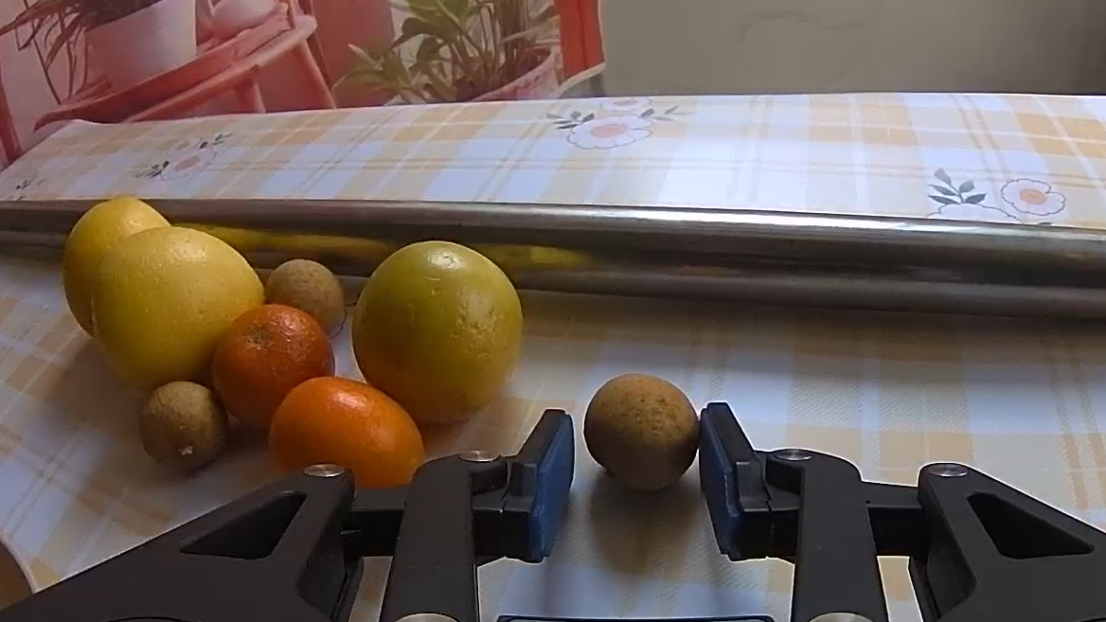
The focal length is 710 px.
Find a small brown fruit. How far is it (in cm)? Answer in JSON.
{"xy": [638, 418], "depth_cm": 13.5}
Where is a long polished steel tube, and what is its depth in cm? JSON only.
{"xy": [638, 252], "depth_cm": 20.4}
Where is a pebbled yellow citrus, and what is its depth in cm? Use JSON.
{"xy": [170, 291], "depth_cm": 17.8}
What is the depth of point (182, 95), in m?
0.679
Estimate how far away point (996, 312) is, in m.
0.186
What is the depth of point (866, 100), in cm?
33.4
